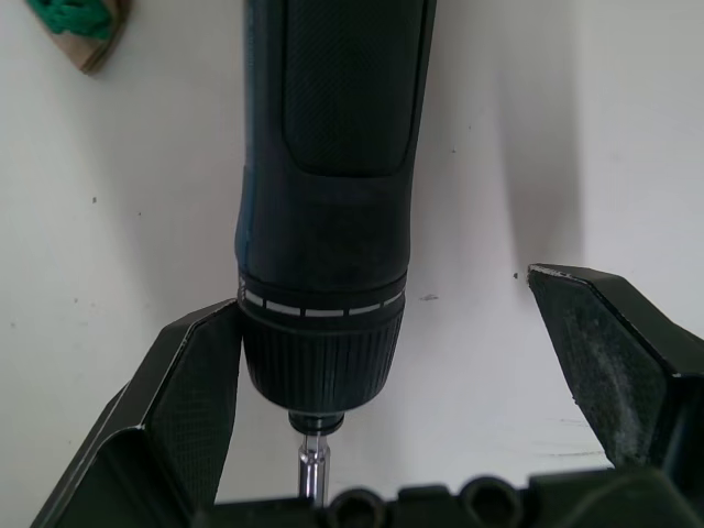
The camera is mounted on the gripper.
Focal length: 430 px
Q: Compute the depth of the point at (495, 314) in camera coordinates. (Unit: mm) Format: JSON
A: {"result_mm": 116}
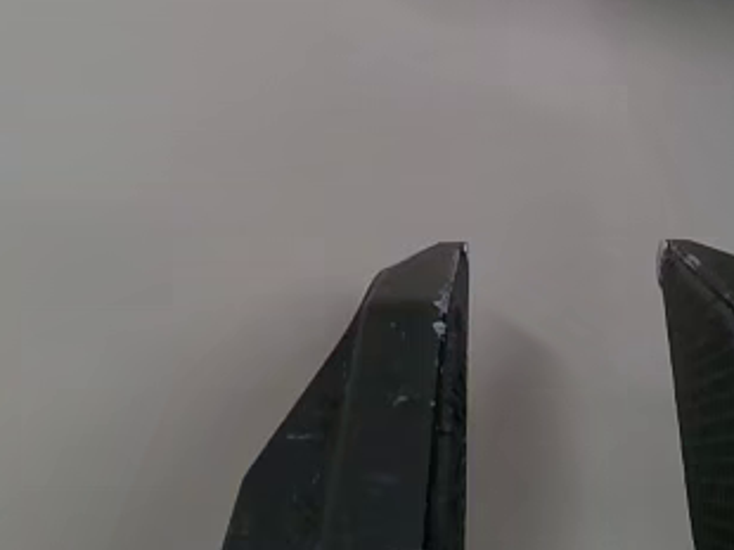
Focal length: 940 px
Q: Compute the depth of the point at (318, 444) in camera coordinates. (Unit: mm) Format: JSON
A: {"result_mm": 71}
